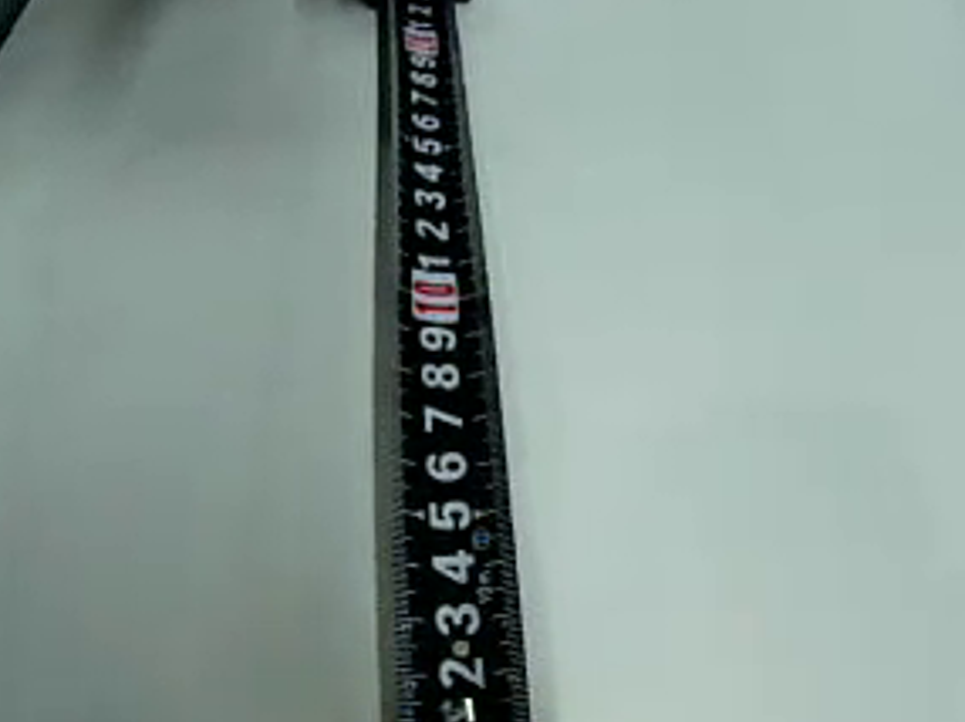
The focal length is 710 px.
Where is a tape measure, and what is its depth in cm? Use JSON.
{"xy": [450, 598], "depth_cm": 12.2}
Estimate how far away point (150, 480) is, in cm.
15.0
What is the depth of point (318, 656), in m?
0.132
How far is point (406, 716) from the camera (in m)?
0.110
